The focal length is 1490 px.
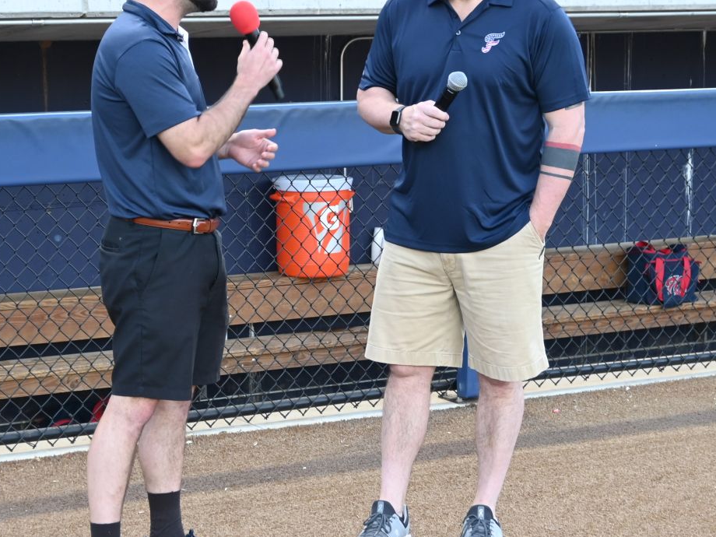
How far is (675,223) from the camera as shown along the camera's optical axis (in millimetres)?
8803

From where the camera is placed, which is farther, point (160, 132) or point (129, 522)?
point (129, 522)

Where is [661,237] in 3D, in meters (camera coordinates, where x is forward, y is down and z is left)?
(8.73, -0.18, -1.75)

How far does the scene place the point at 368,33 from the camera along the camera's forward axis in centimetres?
782

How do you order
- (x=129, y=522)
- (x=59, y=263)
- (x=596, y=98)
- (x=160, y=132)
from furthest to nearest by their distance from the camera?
(x=59, y=263) > (x=596, y=98) > (x=129, y=522) > (x=160, y=132)

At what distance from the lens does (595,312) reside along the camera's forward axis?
7652mm

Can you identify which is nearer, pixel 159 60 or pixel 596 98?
pixel 159 60

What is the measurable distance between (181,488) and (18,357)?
85.6 inches

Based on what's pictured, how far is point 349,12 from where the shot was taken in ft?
23.6

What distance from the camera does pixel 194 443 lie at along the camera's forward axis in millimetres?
5309

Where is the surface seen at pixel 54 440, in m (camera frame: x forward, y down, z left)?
(5.23, 0.61, 1.08)

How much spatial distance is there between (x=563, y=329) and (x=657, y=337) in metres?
0.81

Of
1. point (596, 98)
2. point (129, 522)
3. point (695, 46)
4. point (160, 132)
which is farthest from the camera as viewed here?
point (695, 46)

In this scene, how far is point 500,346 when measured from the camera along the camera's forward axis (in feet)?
13.2

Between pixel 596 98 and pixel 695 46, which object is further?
pixel 695 46

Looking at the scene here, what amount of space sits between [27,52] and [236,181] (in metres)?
1.21

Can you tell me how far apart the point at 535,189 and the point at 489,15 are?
0.48 meters

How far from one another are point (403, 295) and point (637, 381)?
7.94 ft

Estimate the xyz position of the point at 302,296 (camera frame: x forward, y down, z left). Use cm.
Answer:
(698, 13, 26)

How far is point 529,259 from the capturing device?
13.2 feet

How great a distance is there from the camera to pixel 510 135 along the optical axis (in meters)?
3.94

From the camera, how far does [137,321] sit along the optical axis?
11.8 feet

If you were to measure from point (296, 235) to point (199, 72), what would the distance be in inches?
47.9
